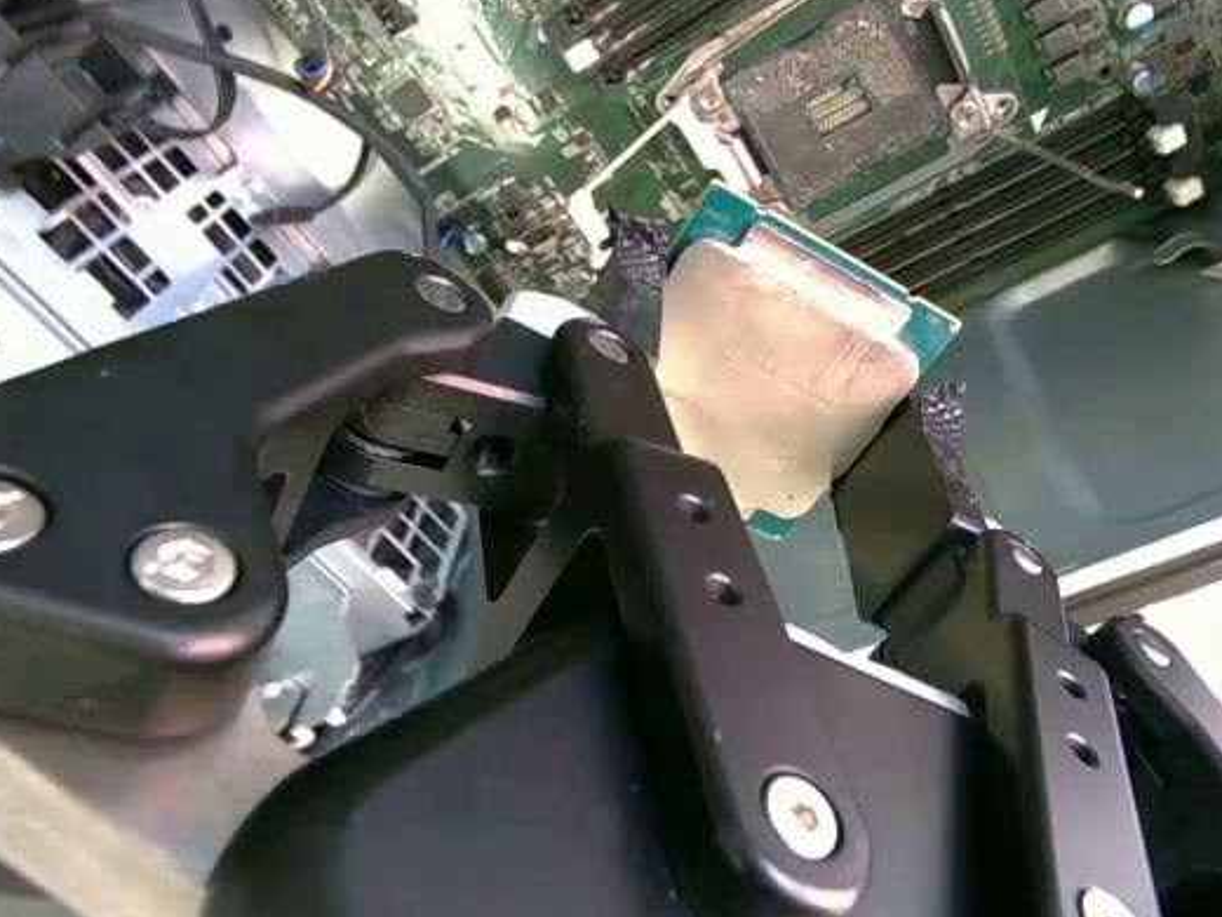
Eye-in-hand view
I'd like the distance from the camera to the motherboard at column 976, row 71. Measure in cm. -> about 29.8cm
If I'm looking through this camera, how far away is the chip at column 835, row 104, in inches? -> about 11.9in
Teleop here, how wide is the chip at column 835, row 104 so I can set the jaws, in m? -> about 0.058m
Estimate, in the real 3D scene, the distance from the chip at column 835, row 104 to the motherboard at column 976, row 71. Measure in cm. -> about 4.6cm
